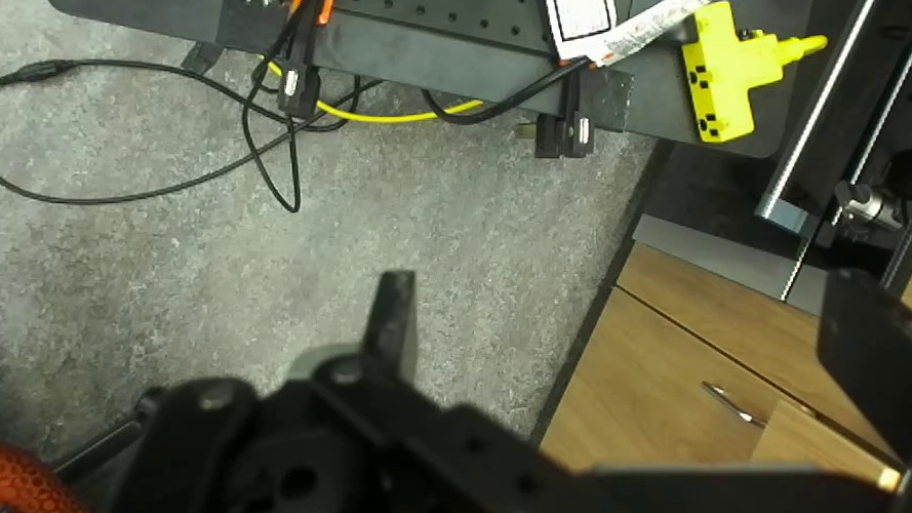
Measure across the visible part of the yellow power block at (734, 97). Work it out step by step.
True size ≈ 9.6 cm
Edge pixels: (719, 142), (759, 30)
Size in the image = sqrt((759 - 719)^2 + (142 - 30)^2) = 119 px
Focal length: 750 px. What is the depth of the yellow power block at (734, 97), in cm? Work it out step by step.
Depth = focal length * true size / size in the image = 750 * 9.6 / 119 = 60.5 cm
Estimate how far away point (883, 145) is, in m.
0.771
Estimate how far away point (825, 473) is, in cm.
9.6
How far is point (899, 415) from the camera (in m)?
0.131
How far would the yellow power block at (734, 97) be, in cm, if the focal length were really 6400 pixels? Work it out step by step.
Depth = focal length * true size / size in the image = 6400 * 9.6 / 119 = 516.3 cm
